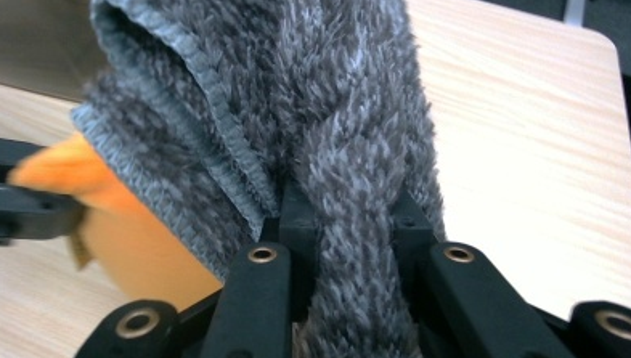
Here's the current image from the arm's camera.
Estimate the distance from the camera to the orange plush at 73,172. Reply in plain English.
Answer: The orange plush at 73,172 sits 10.8 centimetres from the camera.
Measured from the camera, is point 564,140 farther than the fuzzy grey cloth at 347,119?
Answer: yes
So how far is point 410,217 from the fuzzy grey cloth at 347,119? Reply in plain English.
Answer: The vector from point 410,217 to the fuzzy grey cloth at 347,119 has a length of 2.6 centimetres.
